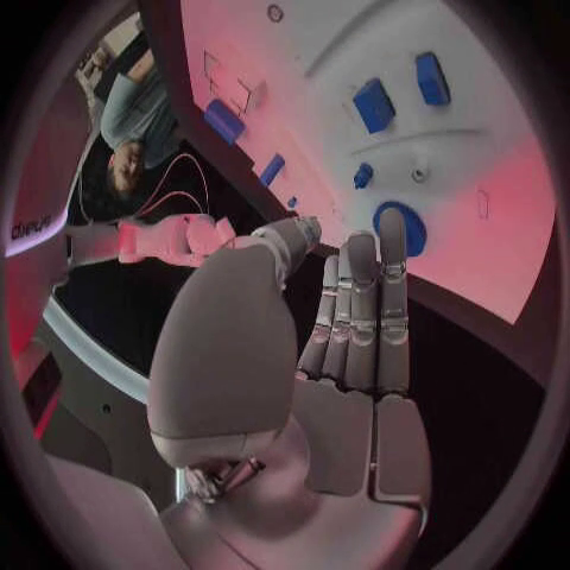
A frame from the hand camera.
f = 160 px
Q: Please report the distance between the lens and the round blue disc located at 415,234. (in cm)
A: Roughly 12.8 centimetres.
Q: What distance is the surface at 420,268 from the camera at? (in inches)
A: Roughly 6.8 inches.
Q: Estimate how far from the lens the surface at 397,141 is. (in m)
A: Roughly 0.084 metres.
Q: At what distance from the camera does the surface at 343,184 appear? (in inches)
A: Roughly 6.7 inches.
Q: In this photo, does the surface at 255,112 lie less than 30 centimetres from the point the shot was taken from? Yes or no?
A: Yes.
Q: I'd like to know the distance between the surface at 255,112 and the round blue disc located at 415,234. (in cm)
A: Roughly 21.9 centimetres.
